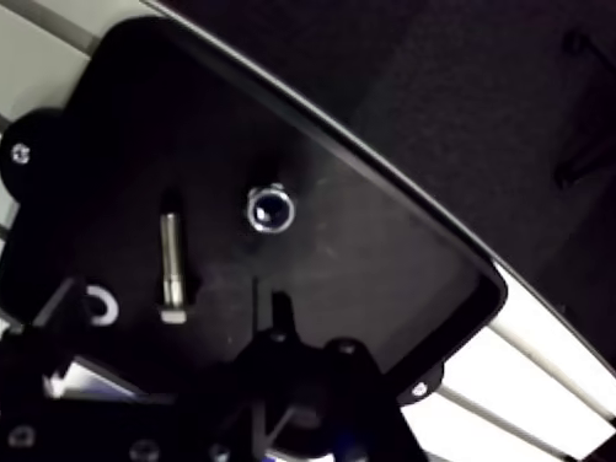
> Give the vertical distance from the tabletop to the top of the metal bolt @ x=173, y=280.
0.9 inches
